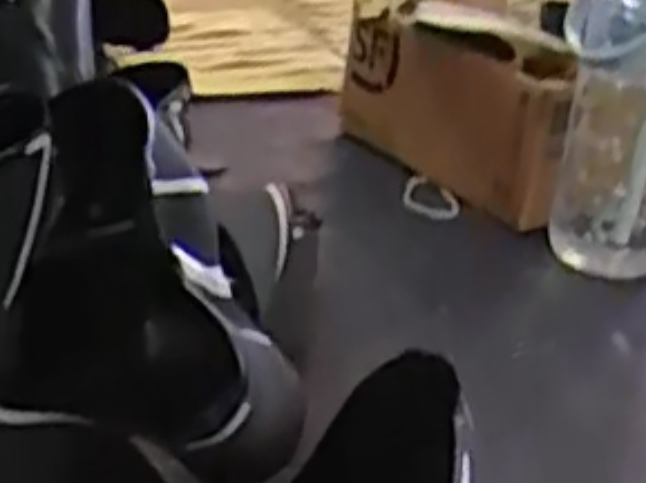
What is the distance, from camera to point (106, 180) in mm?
568

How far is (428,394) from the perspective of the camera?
0.52 m

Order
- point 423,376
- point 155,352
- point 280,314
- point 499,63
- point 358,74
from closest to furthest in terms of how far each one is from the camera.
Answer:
1. point 423,376
2. point 155,352
3. point 280,314
4. point 499,63
5. point 358,74

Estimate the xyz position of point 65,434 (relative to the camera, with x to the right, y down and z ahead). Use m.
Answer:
(-0.104, 0.079, 0.530)

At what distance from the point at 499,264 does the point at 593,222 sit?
0.07 m

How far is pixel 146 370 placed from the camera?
0.58 m

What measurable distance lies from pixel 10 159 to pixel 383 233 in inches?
13.40

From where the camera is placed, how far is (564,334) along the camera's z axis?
74.9 cm

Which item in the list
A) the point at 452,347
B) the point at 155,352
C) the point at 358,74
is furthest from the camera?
the point at 358,74

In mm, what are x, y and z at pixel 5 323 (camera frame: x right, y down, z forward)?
(-139, 36, 577)

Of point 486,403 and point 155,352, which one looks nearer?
point 155,352

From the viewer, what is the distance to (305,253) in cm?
71.4

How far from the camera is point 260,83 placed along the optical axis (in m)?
1.20

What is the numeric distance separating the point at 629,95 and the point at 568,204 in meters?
0.09

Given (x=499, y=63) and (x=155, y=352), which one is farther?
(x=499, y=63)

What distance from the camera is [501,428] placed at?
679 mm

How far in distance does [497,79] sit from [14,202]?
408 millimetres

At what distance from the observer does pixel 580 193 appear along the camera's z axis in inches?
31.89

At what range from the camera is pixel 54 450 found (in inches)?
21.02

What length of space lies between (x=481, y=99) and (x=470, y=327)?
0.20 metres

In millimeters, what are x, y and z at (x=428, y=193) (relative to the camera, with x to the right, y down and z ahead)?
(74, -34, 909)

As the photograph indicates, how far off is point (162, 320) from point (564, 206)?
34.4 centimetres

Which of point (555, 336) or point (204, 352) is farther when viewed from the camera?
point (555, 336)
